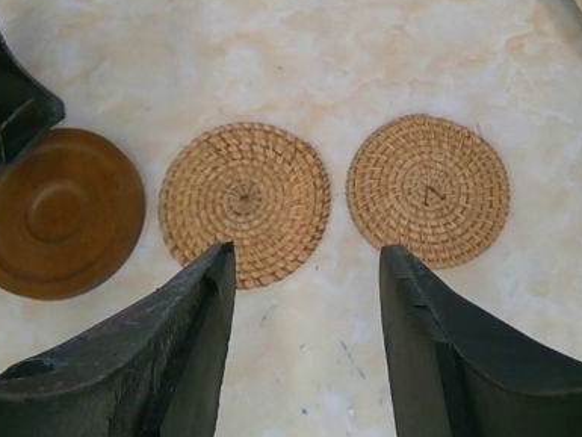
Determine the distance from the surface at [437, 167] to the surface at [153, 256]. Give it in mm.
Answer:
184 millimetres
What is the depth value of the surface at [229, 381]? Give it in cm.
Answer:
34.7 centimetres
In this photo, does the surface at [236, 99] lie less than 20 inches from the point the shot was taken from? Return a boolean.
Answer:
true
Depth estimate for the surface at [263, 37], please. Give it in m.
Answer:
0.405 metres
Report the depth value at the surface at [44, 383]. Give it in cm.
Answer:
7.0 centimetres
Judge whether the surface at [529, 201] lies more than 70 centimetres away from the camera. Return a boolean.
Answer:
false
